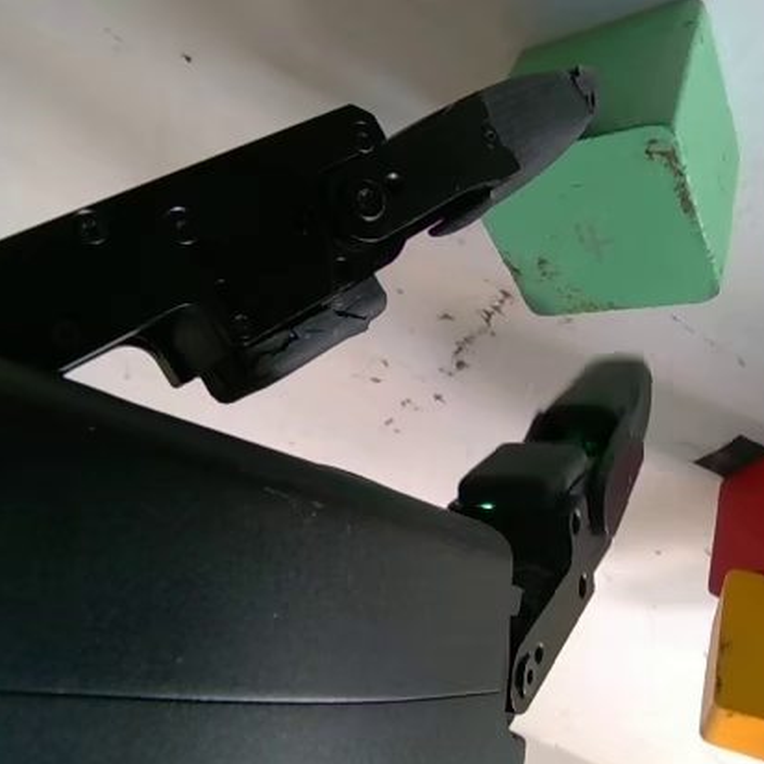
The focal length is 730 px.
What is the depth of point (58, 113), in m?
0.26
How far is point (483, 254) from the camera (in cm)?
24.0
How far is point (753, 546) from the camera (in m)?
0.26
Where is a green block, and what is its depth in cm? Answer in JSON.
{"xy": [622, 187], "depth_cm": 14.1}
